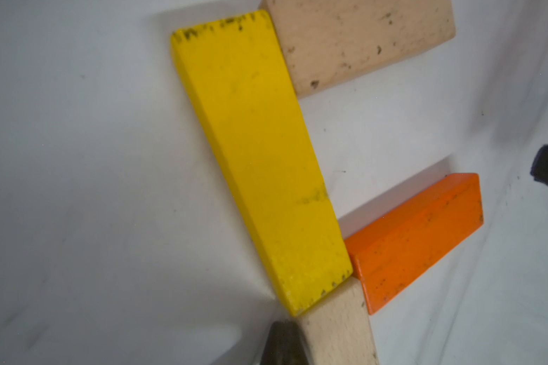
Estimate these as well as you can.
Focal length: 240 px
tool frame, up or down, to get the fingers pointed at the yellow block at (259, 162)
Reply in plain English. In the tool frame, pointing straight at the yellow block at (259, 162) requires the gripper to move up.
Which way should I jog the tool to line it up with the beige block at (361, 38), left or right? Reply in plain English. With the gripper as reference, the beige block at (361, 38) sits to the right.
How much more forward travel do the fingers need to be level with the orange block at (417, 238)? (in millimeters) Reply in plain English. Along where the gripper points, the separation between its tips and the orange block at (417, 238) is 26 mm.
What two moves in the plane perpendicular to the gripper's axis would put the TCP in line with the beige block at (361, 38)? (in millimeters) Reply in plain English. The sideways and vertical offset from the gripper's axis to the beige block at (361, 38) is 27 mm to the right and 99 mm up.
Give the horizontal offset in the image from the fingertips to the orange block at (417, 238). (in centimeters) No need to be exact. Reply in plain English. The sideways correction needed to align the end effector with the orange block at (417, 238) is 6 cm to the right.
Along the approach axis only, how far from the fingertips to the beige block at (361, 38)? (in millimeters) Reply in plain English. The approach depth from the fingertips to the beige block at (361, 38) is about 36 mm.
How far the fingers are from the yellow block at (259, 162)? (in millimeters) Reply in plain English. The yellow block at (259, 162) sits 67 mm from the gripper's fingertips.
